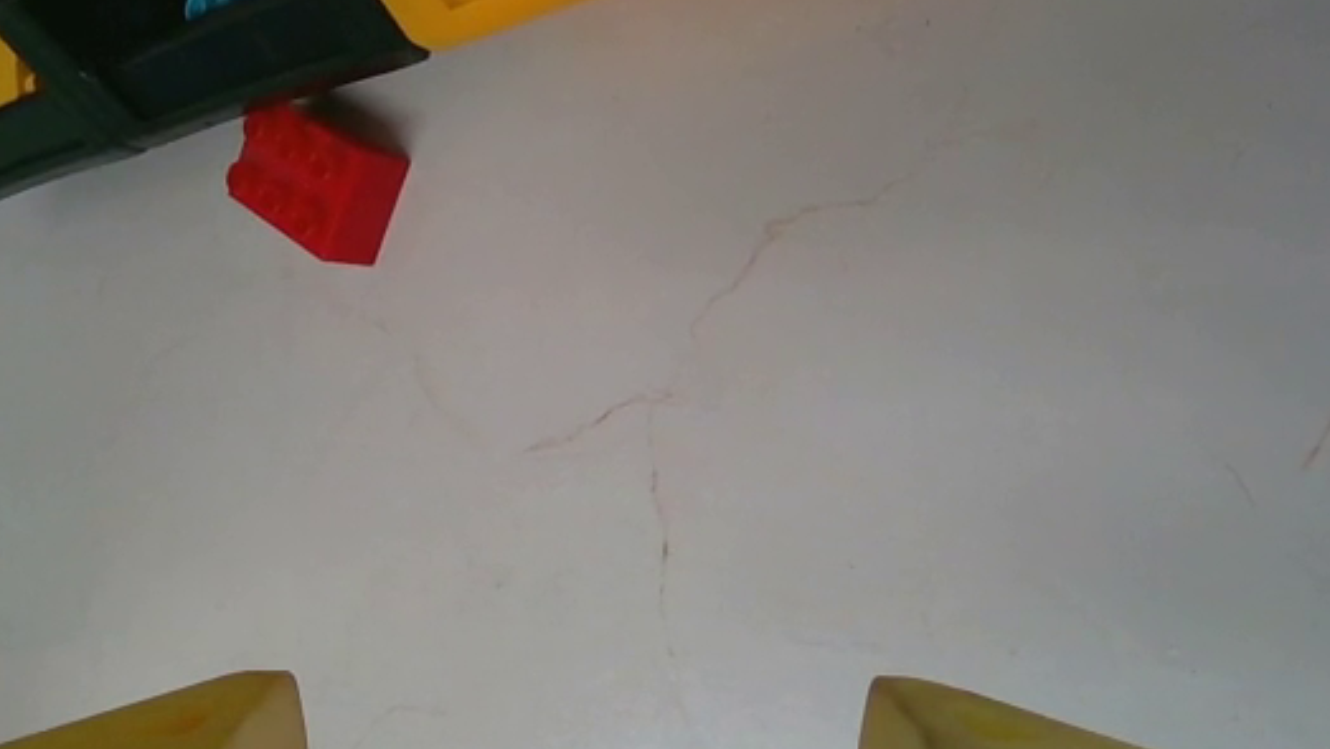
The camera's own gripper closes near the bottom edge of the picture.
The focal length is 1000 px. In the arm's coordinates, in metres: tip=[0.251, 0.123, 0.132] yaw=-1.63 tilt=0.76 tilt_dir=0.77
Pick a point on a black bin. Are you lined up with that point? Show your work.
Black bin: at (69, 90)
Where the gripper would land if it went straight down: (938, 550)
Gap right in the image ≈ -0.229 m
Gap up in the image ≈ 0.117 m
Image right, in the arm's axes = (cos(yaw), sin(yaw)) = (cos(-1.63), sin(-1.63)) = (-0.059, -0.998)
Image up, in the arm's axes = (-sin(yaw), cos(yaw)) = (0.998, -0.059)
Move = gap right * image right + gap up * image up = -0.229 * (-0.059, -0.998) + 0.117 * (0.998, -0.059) = (0.130, 0.222) m
Goal = tip + move = (0.251, 0.123) + (0.130, 0.222) = (0.381, 0.345) m
Distance to move = sqrt(0.130^2 + 0.222^2) = 0.257 m
Lined up (within 0.02 m)? 0.257 >= 0.02, so no
